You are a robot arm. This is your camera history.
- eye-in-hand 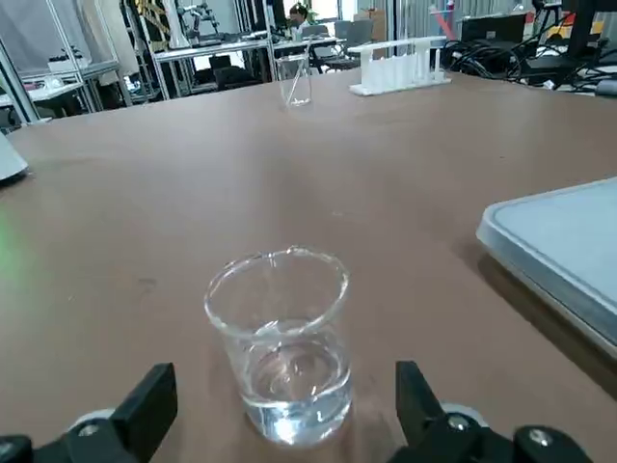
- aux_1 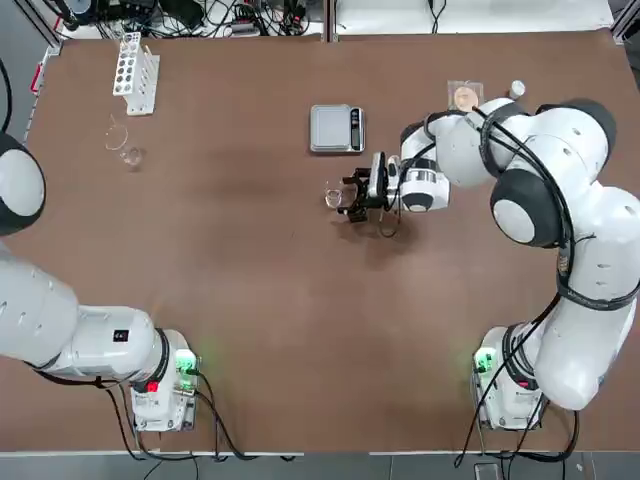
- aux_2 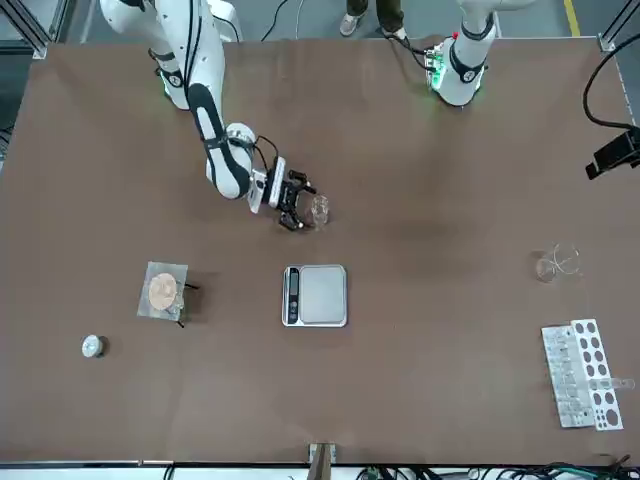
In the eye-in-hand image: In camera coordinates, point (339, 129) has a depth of 61.9 cm.
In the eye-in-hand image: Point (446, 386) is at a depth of 18.2 cm.
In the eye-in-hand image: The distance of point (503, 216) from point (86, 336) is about 28.5 cm.
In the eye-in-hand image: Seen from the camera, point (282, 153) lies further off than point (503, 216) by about 30.4 cm.
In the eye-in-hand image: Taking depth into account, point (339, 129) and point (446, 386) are 50.2 cm apart.
